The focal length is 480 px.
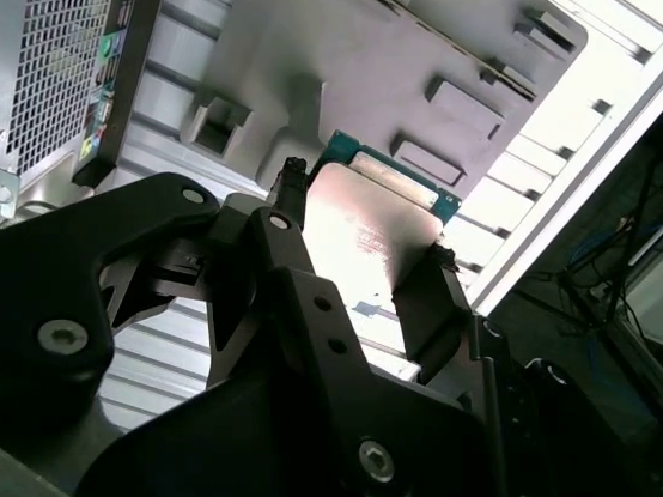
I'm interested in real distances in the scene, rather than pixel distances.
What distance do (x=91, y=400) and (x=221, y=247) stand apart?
46mm

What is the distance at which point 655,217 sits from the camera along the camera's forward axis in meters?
1.270

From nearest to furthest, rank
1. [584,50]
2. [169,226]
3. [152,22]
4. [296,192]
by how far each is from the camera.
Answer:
[169,226]
[296,192]
[152,22]
[584,50]

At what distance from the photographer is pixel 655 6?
0.317m

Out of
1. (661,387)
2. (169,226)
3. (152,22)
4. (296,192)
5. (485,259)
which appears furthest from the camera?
(661,387)

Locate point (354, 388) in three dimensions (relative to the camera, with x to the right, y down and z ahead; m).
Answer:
(0.003, 0.021, 0.070)

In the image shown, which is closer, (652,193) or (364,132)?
(364,132)

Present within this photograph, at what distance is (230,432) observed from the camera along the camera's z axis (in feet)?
0.209

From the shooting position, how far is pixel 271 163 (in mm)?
217

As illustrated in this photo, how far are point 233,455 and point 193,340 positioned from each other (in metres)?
0.426

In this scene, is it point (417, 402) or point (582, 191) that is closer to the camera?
point (417, 402)

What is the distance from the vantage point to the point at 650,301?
131.9cm

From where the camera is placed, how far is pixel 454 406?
0.289 feet

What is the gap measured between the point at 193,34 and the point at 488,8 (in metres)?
0.196

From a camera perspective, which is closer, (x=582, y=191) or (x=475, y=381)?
(x=475, y=381)

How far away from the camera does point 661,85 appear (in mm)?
344

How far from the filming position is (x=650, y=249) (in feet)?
3.821

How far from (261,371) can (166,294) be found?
0.038 meters

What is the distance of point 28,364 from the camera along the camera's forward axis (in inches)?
2.21

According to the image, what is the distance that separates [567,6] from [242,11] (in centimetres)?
21.5

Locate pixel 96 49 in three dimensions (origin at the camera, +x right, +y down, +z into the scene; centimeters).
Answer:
(-13.4, -11.3, 26.9)

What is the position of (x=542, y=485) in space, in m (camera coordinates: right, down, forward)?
(0.032, 0.036, 0.072)

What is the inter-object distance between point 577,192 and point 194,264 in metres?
0.369
